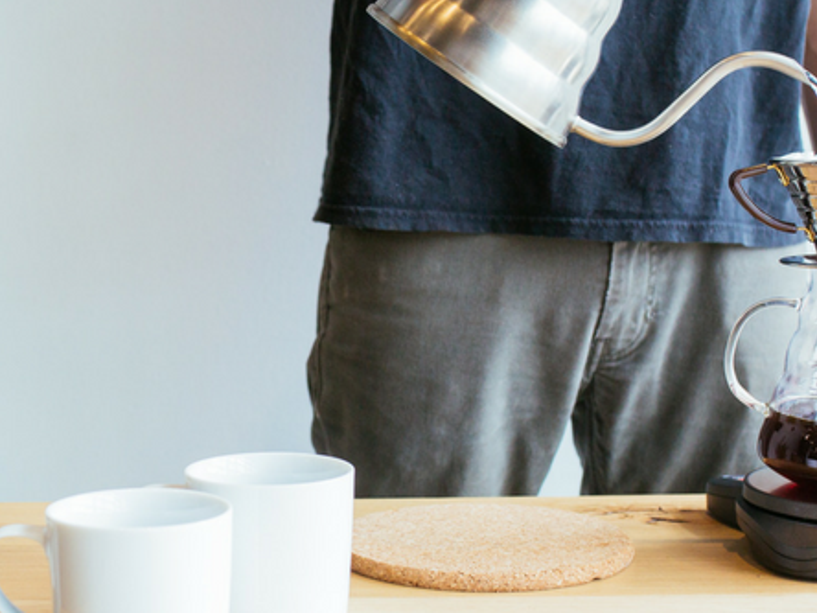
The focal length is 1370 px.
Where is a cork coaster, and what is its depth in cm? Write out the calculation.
Pixel: (488, 549)
Opposite edges: (352, 545), (632, 553)
Size in the image = sqrt((632 - 352)^2 + (553 - 545)^2) = 280 px
Physical size ≈ 15.4 cm
Depth = focal length * physical size / size in the image = 1370 * 15.4 / 280 = 75.3 cm
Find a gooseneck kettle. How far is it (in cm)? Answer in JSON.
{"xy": [540, 0], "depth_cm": 69.6}
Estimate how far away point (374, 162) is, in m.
1.058
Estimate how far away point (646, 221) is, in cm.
104.9
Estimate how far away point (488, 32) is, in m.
0.689
